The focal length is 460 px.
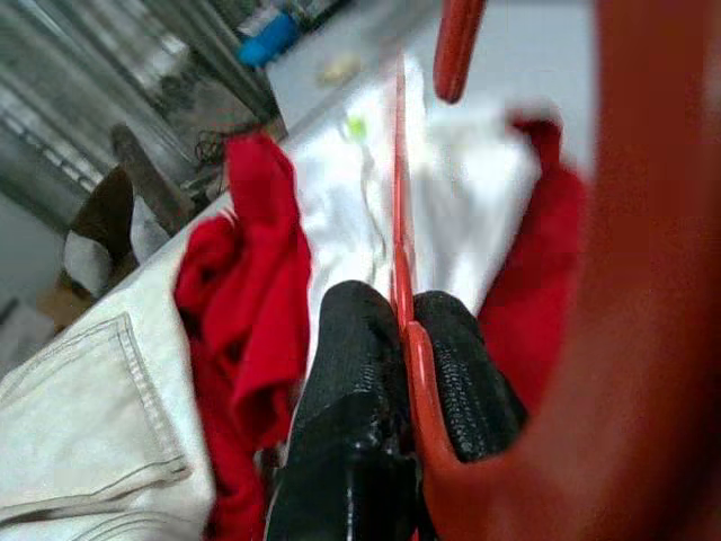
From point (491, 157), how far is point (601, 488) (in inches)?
8.18

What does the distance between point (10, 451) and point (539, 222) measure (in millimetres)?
313

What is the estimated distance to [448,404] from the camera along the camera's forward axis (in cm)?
6.5

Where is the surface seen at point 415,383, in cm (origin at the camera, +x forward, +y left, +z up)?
(6.8, -0.8, -1.8)

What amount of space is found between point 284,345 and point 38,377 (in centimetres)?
17.7

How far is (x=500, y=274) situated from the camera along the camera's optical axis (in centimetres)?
22.6

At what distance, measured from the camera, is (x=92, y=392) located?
0.266 metres

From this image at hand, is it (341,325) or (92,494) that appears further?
(92,494)

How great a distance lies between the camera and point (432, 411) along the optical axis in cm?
6.4

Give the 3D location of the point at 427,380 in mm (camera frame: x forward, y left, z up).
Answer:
(67, -10, -17)

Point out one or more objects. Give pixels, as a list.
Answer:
- thin red hanger [398,192]

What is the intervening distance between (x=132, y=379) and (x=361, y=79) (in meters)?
0.550

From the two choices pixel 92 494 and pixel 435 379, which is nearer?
pixel 435 379

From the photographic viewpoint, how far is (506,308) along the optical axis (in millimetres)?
217

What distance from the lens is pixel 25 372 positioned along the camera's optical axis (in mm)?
304

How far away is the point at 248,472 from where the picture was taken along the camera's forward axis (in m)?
0.232

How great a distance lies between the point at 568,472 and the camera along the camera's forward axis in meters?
0.056
